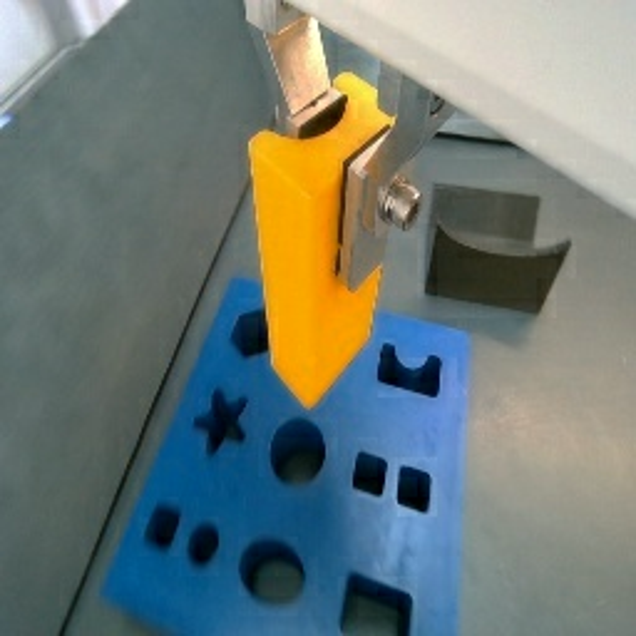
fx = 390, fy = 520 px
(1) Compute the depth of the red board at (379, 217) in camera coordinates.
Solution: Not in this picture.
